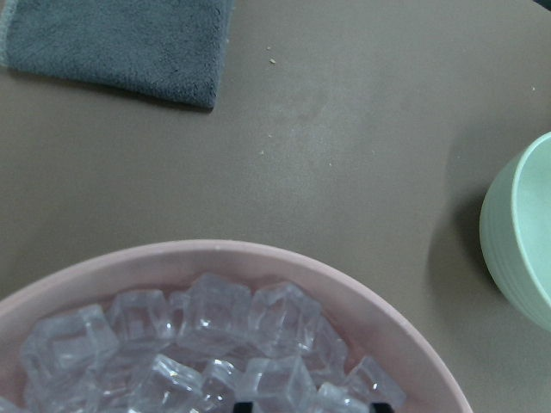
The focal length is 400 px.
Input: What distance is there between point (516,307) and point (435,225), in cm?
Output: 6.9 cm.
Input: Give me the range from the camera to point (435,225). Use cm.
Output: 27.3 cm.
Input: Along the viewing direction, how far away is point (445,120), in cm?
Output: 30.0 cm.
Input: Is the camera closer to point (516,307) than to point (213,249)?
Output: No.
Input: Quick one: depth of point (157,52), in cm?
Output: 24.1 cm.
